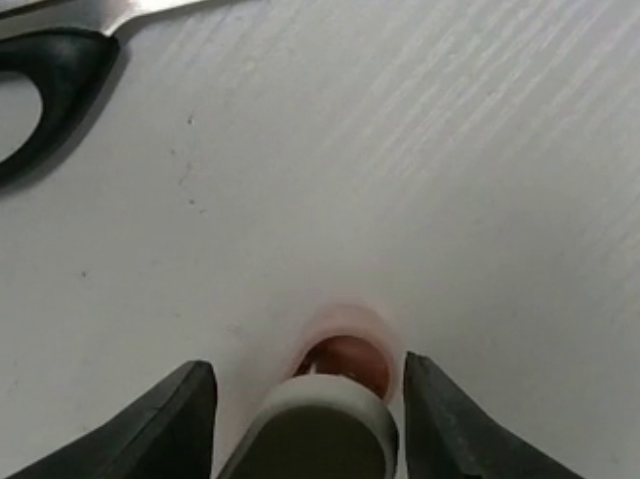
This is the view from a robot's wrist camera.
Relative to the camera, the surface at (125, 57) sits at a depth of 15.9 cm.
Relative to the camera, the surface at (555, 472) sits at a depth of 8.8 cm.
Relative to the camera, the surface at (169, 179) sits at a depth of 16.4 cm.
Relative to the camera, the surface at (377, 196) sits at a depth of 16.1 cm.
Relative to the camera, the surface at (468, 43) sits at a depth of 15.3 cm.
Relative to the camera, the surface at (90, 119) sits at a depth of 16.2 cm.
